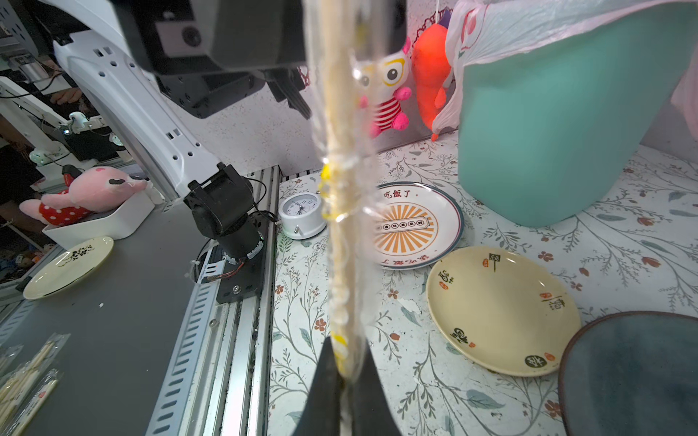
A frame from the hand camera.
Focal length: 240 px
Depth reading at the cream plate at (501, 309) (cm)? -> 28.7 cm.
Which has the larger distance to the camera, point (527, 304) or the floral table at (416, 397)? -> Point (527, 304) is deeper.
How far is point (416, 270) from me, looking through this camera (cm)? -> Looks like 35.3 cm.
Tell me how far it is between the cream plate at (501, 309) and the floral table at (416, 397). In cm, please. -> It comes to 13.8 cm.
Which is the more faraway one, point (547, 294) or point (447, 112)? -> Point (447, 112), I'd say.
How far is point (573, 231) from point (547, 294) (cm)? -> About 13.2 cm.
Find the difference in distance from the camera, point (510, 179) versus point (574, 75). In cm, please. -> Just about 11.3 cm.
